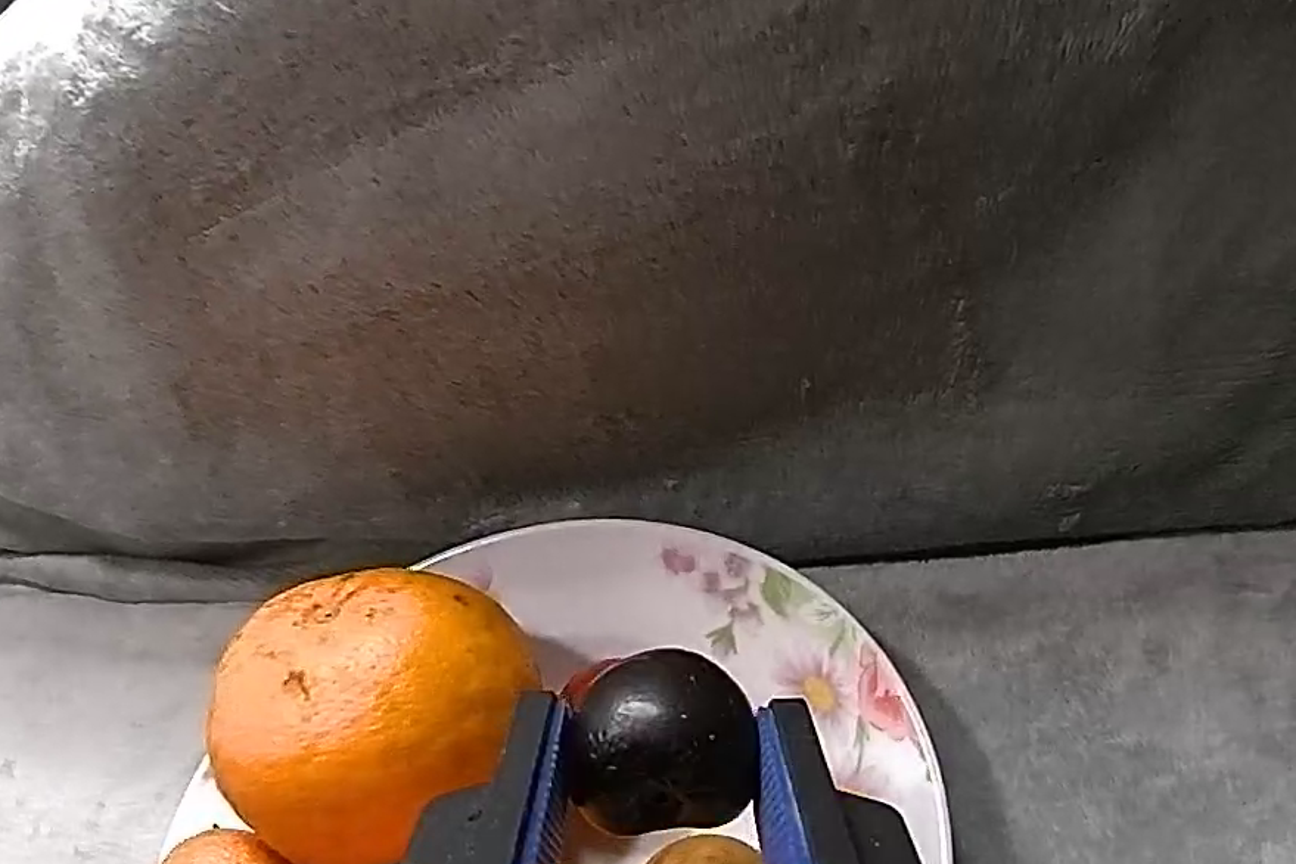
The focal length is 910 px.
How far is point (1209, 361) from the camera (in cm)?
15.9
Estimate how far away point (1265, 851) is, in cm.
13.7
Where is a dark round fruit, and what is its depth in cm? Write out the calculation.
Position in the image: (664, 749)
Endpoints: (664, 649), (664, 827)
Size in pixels = 827 - 649 = 178 px
True size ≈ 2.4 cm
Depth = focal length * true size / size in pixels = 910 * 2.4 / 178 = 12.3 cm
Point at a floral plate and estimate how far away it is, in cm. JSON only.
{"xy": [590, 590], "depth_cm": 21.3}
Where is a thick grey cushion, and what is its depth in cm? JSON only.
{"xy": [1295, 723], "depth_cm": 15.1}
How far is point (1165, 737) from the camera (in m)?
0.162
